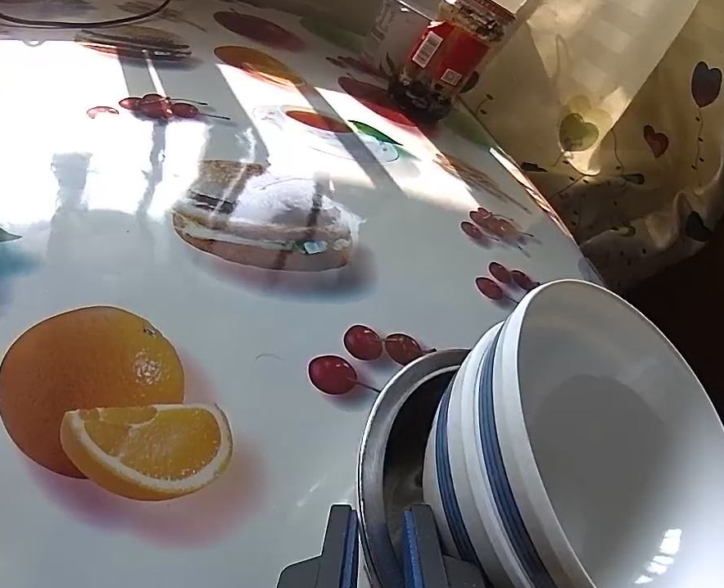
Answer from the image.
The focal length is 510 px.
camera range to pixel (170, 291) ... 18.2 cm
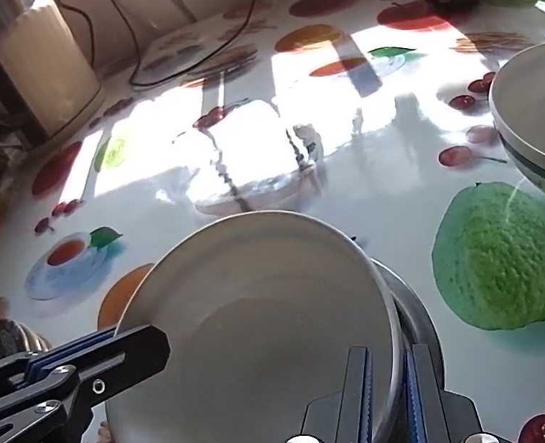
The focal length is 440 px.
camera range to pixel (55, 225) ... 39.6 cm
